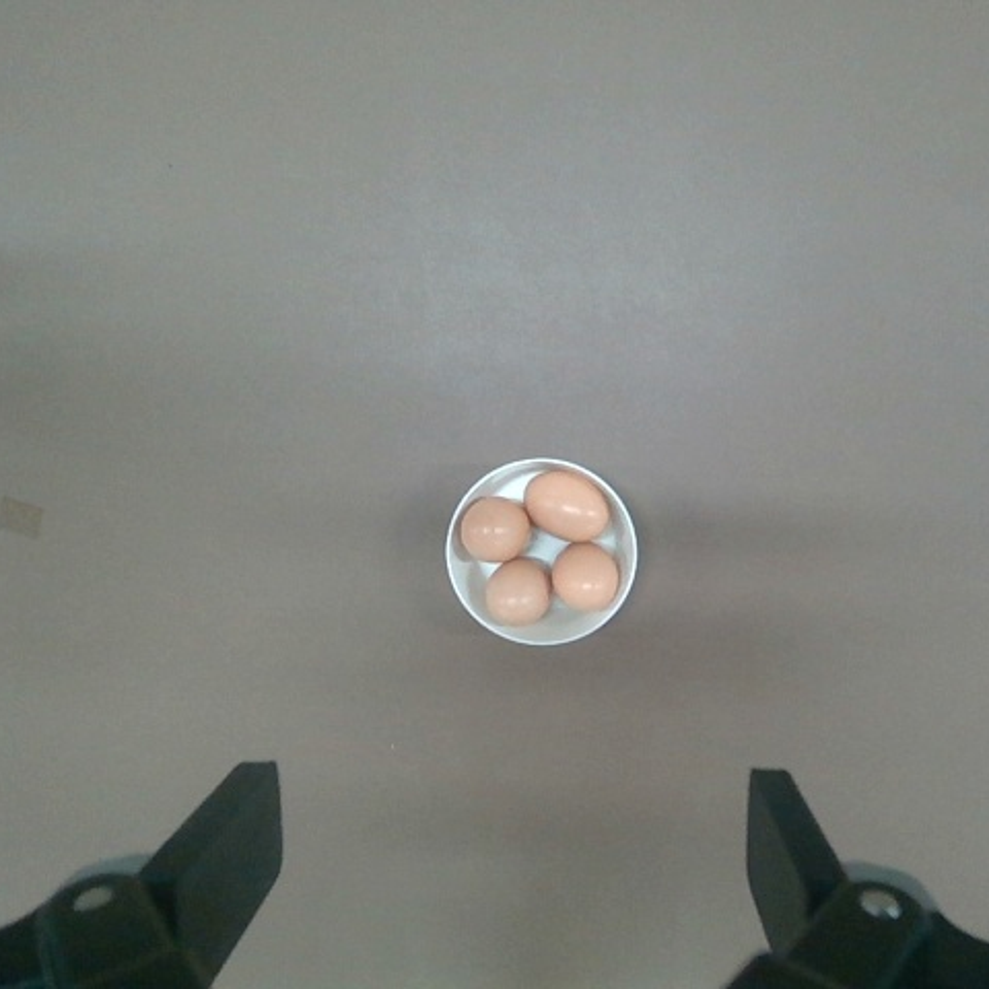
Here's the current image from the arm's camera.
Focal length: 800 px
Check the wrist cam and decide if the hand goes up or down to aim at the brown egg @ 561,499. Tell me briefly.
Needs to go up.
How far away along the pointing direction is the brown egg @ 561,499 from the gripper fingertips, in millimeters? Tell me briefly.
About 339 mm, forward only.
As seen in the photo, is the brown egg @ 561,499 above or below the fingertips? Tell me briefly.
In the photo, the brown egg @ 561,499 is above the fingertips.
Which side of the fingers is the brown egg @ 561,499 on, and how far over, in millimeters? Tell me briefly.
6 mm right.
